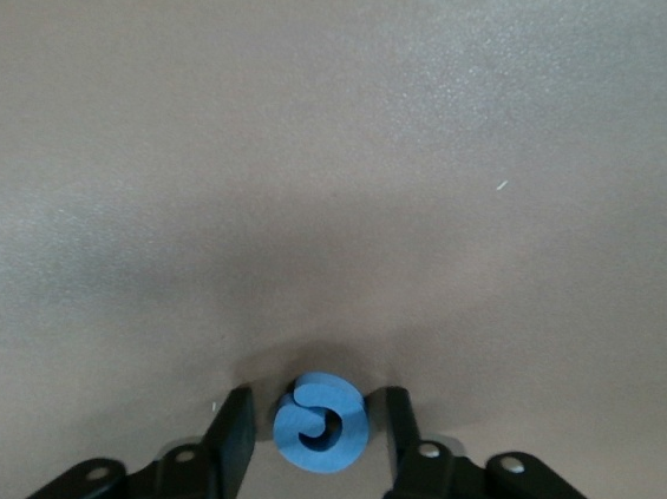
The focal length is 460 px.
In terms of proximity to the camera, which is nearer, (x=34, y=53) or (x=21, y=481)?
(x=34, y=53)

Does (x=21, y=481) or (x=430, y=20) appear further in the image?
(x=21, y=481)

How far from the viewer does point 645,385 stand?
0.150 meters

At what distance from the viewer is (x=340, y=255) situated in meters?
0.146

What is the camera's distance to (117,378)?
0.154 meters

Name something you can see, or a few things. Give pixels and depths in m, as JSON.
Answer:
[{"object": "blue letter", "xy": [320, 422], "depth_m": 0.147}]

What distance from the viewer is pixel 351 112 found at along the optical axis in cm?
13.8

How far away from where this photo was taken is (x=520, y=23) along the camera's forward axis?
133 millimetres

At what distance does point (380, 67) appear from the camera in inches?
5.36

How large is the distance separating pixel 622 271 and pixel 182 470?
0.142 metres

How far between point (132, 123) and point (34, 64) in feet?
0.109

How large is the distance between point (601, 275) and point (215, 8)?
5.74 inches

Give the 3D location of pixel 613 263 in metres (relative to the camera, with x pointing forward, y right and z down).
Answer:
(0.144, 0.090, 0.005)

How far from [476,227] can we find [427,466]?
0.236ft

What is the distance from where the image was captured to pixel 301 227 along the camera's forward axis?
0.474ft

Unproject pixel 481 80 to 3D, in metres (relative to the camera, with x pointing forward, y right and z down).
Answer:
(0.136, 0.045, -0.051)

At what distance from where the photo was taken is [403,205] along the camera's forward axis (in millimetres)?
143
